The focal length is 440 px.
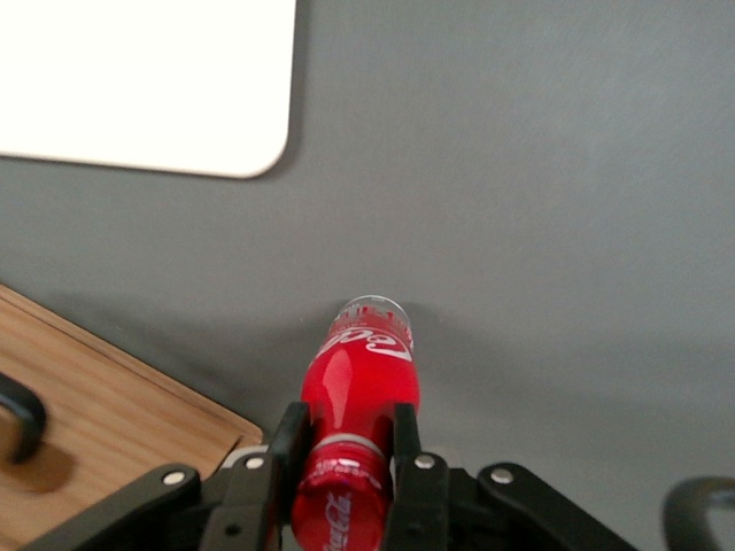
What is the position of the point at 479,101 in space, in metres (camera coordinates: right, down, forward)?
(0.076, -0.125, 0.315)

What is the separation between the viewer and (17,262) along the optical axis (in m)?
0.353

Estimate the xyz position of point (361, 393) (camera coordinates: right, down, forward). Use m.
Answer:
(-0.004, 0.045, 0.169)

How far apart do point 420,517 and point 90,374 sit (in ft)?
0.982

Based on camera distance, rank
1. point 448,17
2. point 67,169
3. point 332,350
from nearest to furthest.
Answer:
1. point 332,350
2. point 448,17
3. point 67,169

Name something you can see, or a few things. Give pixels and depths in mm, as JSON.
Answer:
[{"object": "bottle", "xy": [357, 396], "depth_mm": 167}, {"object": "tray", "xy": [148, 80], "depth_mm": 322}]

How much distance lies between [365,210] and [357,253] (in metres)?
0.033

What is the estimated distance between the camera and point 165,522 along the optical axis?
0.318 feet

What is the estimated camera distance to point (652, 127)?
311 mm

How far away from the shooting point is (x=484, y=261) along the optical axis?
333 mm

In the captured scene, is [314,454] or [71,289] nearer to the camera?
[314,454]

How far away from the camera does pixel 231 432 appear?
325 millimetres

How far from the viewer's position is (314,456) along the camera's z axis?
5.24 inches

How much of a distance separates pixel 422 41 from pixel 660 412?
1.102ft

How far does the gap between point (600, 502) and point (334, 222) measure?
31.4cm

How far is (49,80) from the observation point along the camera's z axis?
32.5 centimetres

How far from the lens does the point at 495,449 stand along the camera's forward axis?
1.172ft

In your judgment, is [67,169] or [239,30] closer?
[239,30]
